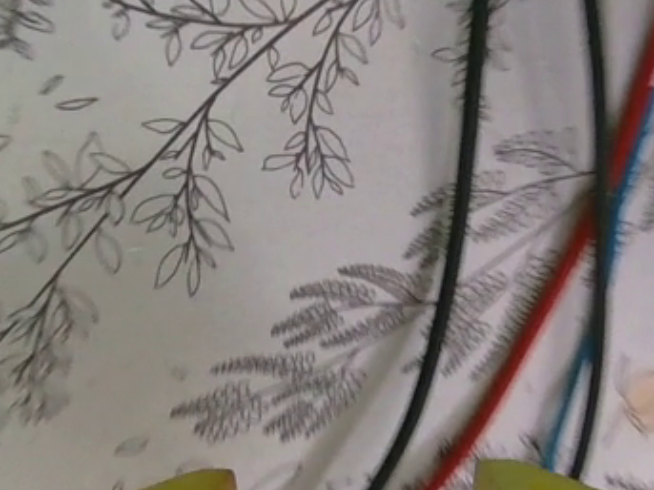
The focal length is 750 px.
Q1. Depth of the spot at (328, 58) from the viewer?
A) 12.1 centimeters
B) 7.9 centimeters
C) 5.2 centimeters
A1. A

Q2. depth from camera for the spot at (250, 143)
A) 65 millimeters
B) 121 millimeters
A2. B

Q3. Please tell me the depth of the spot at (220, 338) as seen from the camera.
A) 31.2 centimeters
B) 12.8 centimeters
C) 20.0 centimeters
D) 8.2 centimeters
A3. B

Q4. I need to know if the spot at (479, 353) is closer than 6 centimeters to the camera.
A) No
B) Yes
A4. A

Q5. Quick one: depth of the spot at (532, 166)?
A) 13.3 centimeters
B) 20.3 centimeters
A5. A

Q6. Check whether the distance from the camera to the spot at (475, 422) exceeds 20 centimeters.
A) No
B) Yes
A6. A

